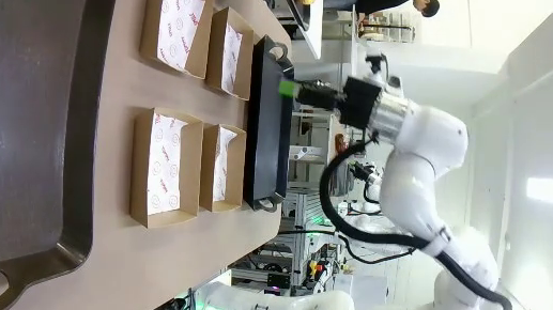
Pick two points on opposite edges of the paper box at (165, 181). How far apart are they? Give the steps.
Physical size ≈ 15.7 cm
Opposite edges: (162, 226), (170, 109)
Apparent size = √((170 − 162)² + (226 − 109)²) = 117 px
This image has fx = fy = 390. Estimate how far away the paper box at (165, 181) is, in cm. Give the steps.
Depth = focal length × physical size / apparent size = 390 × 15.7 / 117 = 52.3 cm
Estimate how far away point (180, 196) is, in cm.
55.7
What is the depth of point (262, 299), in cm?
103.5
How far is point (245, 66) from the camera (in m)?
0.74
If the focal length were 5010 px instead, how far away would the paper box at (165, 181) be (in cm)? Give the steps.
Depth = focal length × physical size / apparent size = 5010 × 15.7 / 117 = 672.3 cm
